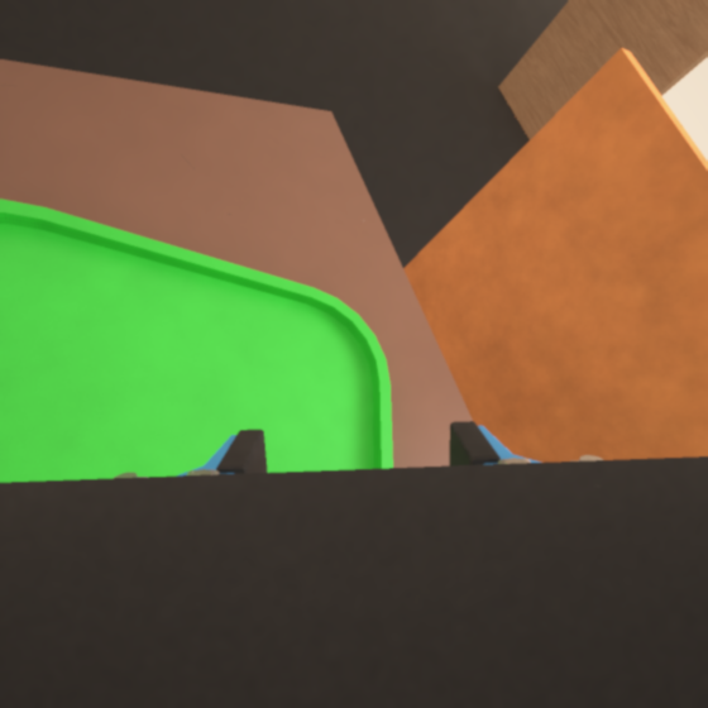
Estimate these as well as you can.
(1) For my depth test, please say which of the tray at pixel (172,359) and the spot at pixel (154,138) is the farther object.
Solution: The spot at pixel (154,138), it's more distant.
(2) For my depth test, please say which of the spot at pixel (429,87) and the spot at pixel (573,392) is the farther object.
Solution: The spot at pixel (429,87), it's more distant.
(3) For my depth test, please say which of the spot at pixel (494,281) and the spot at pixel (252,180) is the farther object.
Solution: The spot at pixel (494,281), it's more distant.
(4) For my depth test, please say which of the spot at pixel (39,63) and the spot at pixel (144,446) is the farther object.
Solution: The spot at pixel (39,63), it's more distant.
(5) I want to know how far the tray at pixel (172,359) is from the spot at pixel (494,281). Report lengths in cm. Roughly is fine.
Solution: About 51 centimetres apart.
(6) Checking: how far is the spot at pixel (144,446) from the spot at pixel (429,87)? Report lengths in cm. Roughly is fine.
Solution: About 224 centimetres.
(7) Distance between the spot at pixel (39,63) and the spot at pixel (573,392) please
Report lengths in cm. Roughly is fine.
Solution: Straight line: 143 centimetres.
